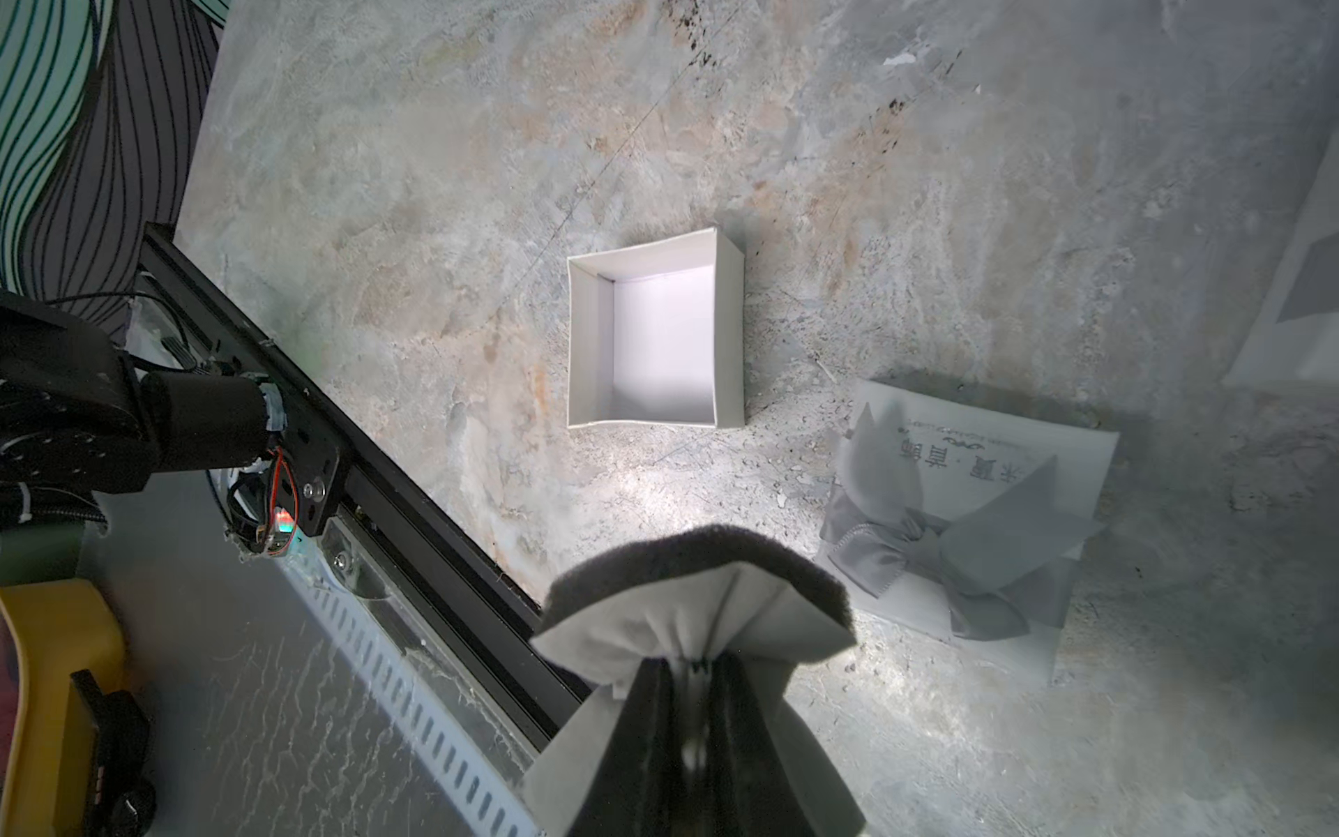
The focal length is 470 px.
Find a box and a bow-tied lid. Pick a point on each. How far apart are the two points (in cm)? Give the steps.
Box: pixel (591, 340), depth ≈ 23.1 cm
Bow-tied lid: pixel (963, 507), depth ≈ 14.9 cm
Gap across the image ≈ 14.7 cm
Depth gap = 23.1 - 14.9 = 8.2 cm
Distance = sqrt(gap across the image^2 + depth gap^2) = sqrt(14.7^2 + 8.2^2) = 16.8 cm
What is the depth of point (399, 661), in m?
0.292
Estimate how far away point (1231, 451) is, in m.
0.143
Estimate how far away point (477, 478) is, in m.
0.274
